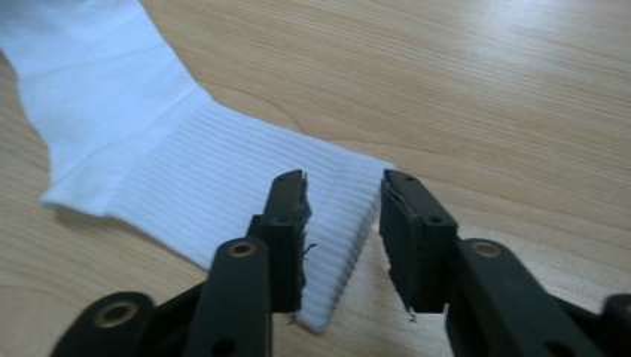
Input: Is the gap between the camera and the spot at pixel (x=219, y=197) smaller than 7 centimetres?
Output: no
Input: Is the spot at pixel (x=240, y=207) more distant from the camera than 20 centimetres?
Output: no
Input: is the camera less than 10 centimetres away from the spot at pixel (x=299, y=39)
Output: no
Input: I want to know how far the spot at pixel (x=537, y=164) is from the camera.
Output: 14.1 centimetres
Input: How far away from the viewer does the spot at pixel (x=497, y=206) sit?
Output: 13.4 centimetres
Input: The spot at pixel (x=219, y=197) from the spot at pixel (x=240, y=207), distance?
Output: 1.7 centimetres
